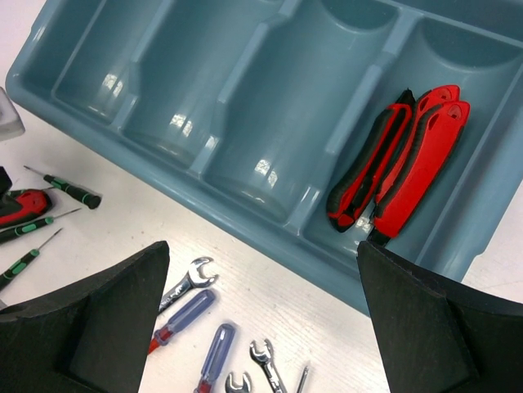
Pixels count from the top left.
Input: I want a half-size crop that includes the red-and-black tool handle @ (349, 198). Which half do I discard, right or left?
Output: Left
Input: Suppose the red-and-black tool handle and a cup placed at the exact middle of the image trade positions. Which way does the cup travel, right or left?
Output: Right
